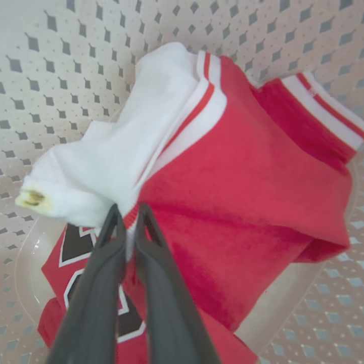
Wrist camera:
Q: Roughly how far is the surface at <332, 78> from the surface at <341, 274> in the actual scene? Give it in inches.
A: 5
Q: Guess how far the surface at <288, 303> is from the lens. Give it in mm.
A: 179
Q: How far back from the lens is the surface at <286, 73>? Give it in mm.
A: 179
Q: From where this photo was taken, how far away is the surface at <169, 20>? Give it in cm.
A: 17
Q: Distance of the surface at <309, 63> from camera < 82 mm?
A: no
